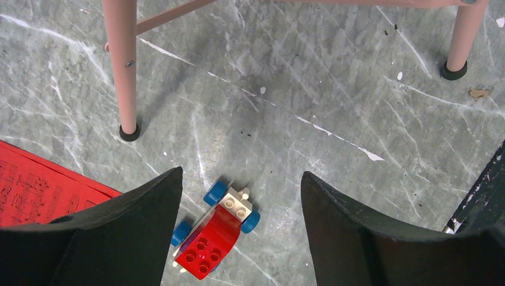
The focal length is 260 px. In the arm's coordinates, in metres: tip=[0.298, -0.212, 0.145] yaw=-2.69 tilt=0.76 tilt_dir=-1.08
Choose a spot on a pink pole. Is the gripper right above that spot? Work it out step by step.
Pink pole: pixel (470, 13)
Where the gripper would land: (252, 145)
Error right in the picture ≈ 0.179 m
Error up in the picture ≈ 0.118 m
Picture right, in the arm's axes = (cos(yaw), sin(yaw)) = (cos(-2.69), sin(-2.69)) = (-0.900, -0.436)
Picture up, in the arm's axes = (-sin(yaw), cos(yaw)) = (0.436, -0.900)
Move = error right * picture right + error up * picture up = 0.179 * (-0.900, -0.436) + 0.118 * (0.436, -0.900) = (-0.110, -0.184) m
New position = tip + move = (0.298, -0.212) + (-0.110, -0.184) = (0.188, -0.396) m
Length of the move = sqrt((-0.110)^2 + (-0.184)^2) = 0.214 m
Lined up (within 0.02 m)? 0.214 >= 0.02, so no
